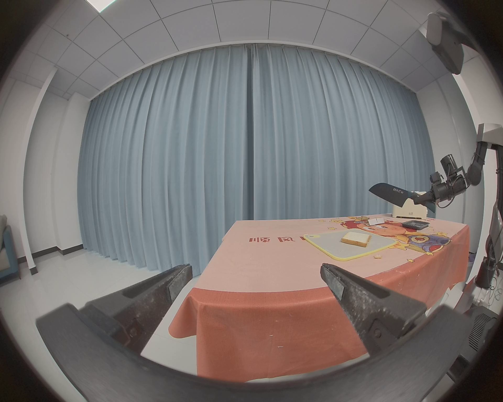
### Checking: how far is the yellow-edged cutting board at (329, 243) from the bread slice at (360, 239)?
around 0.090 m

